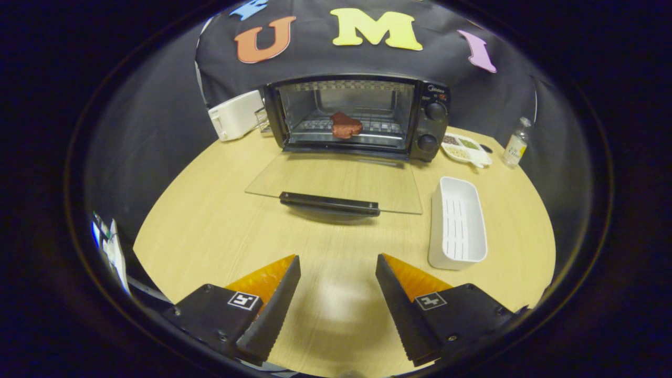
* **the spot at 472,250 distance to camera (centimetres):** 16.4
* **the spot at 419,74 observed depth (centimetres):** 46.4
* **the spot at 201,146 depth estimate (centimetres):** 54.3
* **camera-nearest of the spot at 384,274 and the spot at 471,219:** spot at 384,274
